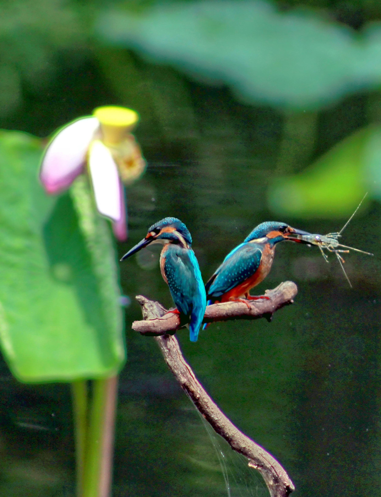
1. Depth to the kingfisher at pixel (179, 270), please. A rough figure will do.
Approximately 79 centimeters.
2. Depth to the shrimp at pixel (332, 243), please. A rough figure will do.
Approximately 90 centimeters.
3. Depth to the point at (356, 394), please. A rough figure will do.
Approximately 96 centimeters.
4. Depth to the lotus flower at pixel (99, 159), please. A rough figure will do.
Approximately 67 centimeters.
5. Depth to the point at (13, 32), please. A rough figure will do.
Approximately 93 centimeters.
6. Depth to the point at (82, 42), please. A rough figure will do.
Approximately 93 centimeters.
